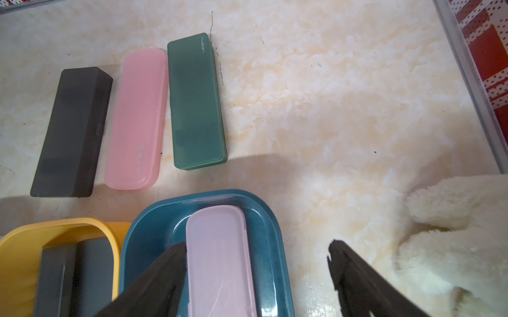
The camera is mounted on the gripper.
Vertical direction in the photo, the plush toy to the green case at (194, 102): up.
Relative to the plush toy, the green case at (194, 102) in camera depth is farther.
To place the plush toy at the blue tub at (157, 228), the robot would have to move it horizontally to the left in the image.
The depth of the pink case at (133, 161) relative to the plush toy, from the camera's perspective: farther.
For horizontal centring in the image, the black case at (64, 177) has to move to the right.
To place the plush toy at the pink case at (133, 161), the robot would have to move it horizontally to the left in the image.
